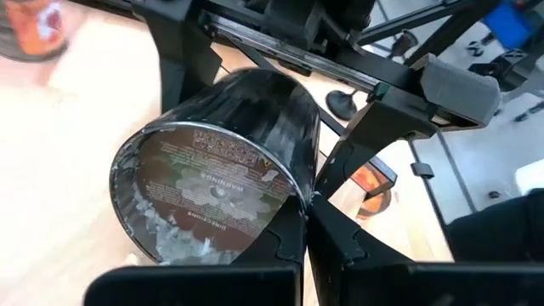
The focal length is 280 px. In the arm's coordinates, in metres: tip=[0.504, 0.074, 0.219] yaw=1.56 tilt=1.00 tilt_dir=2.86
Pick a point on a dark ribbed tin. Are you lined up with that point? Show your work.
Dark ribbed tin: at (212, 178)
Spot straight below the gripper: (299, 203)
Error right in the picture ~ -0.031 m
Error up in the picture ~ 0.018 m
Picture right, in the arm's axes = (cos(yaw), sin(yaw)) = (cos(1.56), sin(1.56)) = (0.011, 1.000)
Picture up, in the arm's axes = (-sin(yaw), cos(yaw)) = (-1.000, 0.011)
Move = error right * picture right + error up * picture up = -0.031 * (0.011, 1.000) + 0.018 * (-1.000, 0.011) = (-0.018, -0.031) m
New position = tip + move = (0.504, 0.074) + (-0.018, -0.031) = (0.486, 0.043) m
Length of the move = sqrt((-0.018)**2 + (-0.031)**2) = 0.036 m
Lined up (within 0.02 m)? 0.036 >= 0.02, so no
